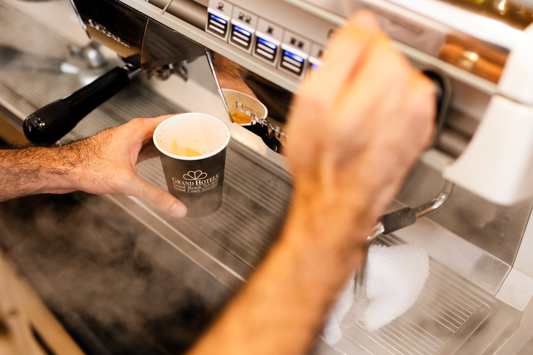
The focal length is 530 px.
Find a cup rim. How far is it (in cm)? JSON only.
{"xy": [192, 157], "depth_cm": 51.0}
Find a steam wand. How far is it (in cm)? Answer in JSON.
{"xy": [395, 225], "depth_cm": 53.0}
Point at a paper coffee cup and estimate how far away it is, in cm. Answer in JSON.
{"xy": [194, 169], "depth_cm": 52.3}
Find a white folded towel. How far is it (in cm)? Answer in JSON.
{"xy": [382, 288], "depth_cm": 56.6}
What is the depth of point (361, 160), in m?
0.360
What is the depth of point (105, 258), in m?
0.676
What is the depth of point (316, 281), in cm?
39.7
